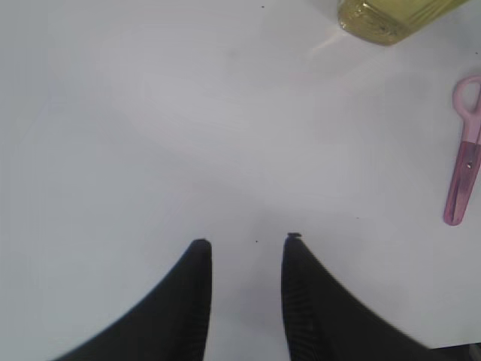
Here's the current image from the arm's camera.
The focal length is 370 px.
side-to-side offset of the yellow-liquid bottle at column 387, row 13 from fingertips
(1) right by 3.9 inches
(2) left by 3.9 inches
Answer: (1) right by 3.9 inches
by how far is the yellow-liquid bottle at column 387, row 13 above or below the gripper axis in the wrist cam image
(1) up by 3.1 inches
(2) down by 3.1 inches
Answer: (1) up by 3.1 inches
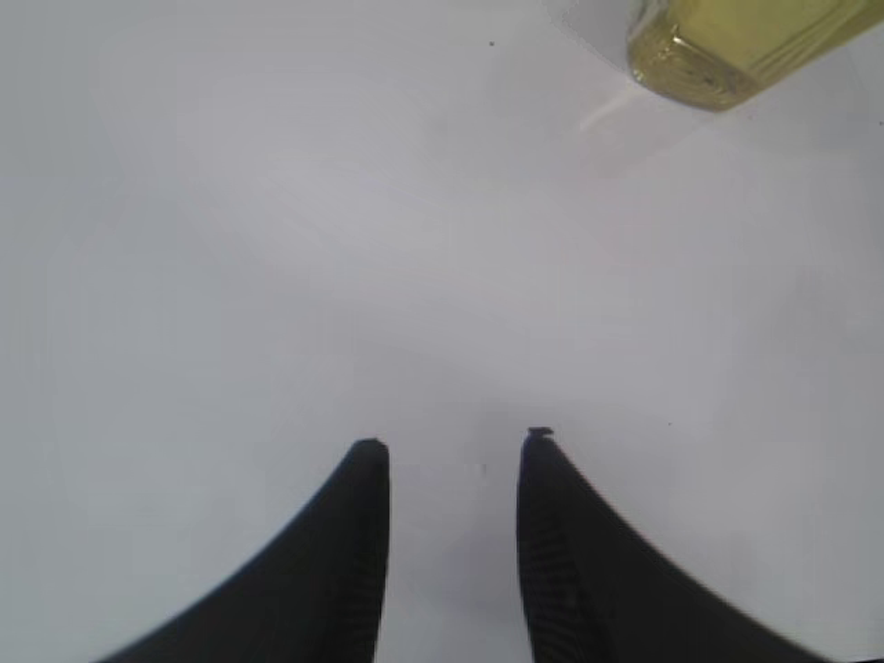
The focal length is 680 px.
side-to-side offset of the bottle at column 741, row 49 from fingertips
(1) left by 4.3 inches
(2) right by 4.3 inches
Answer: (2) right by 4.3 inches
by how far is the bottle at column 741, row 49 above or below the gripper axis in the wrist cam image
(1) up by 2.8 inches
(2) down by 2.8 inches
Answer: (1) up by 2.8 inches
